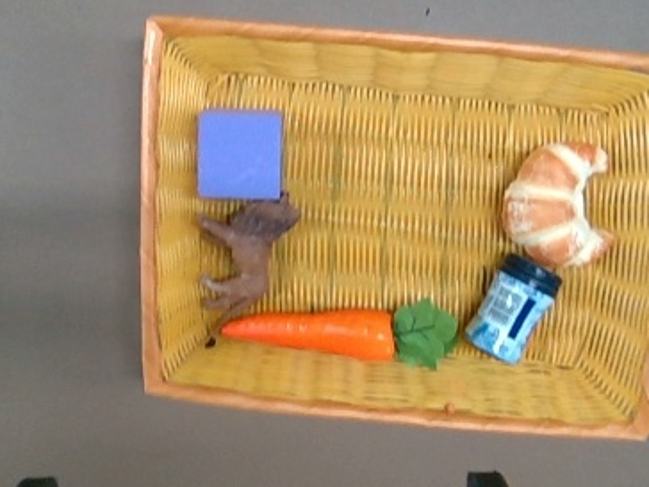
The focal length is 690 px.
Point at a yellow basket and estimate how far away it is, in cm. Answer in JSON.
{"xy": [409, 131], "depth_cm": 55.5}
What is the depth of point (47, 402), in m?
0.598
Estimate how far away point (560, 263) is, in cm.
52.9
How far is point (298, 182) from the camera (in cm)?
56.2
